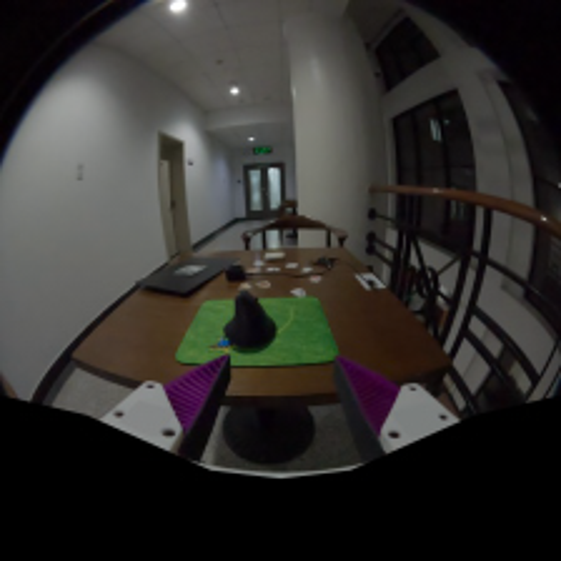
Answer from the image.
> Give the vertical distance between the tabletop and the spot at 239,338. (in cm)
~2.0cm.
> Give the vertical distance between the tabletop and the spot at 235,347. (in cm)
~0.0cm.
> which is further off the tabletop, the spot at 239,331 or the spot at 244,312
The spot at 244,312.
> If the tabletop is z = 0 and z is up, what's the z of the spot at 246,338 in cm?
~2.0cm.
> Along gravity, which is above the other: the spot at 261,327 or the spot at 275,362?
The spot at 261,327.
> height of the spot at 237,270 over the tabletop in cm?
~2.8cm.
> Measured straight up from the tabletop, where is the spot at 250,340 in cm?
~1.6cm.
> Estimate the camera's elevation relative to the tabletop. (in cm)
~23.0cm.
